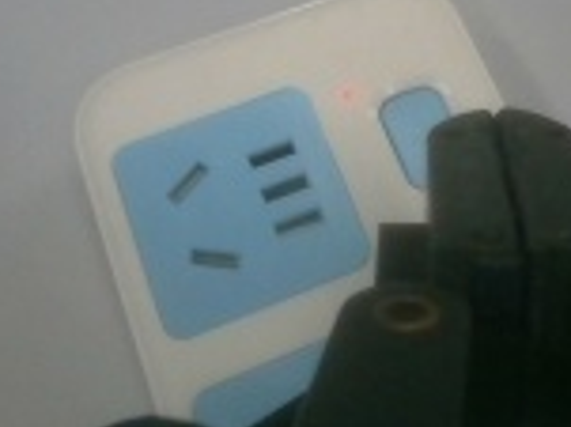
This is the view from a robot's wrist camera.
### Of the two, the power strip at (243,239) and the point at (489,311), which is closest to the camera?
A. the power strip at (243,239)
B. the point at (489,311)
B

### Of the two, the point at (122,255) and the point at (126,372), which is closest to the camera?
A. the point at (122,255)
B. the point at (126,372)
A

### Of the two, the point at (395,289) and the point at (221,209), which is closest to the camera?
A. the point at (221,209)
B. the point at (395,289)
B

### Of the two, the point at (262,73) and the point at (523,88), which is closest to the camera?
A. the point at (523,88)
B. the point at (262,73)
B

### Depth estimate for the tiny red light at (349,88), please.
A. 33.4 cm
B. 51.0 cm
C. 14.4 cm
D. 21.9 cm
C

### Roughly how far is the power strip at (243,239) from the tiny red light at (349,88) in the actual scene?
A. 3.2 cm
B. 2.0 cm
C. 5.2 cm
A

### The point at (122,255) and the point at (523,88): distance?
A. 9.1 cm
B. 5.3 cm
A

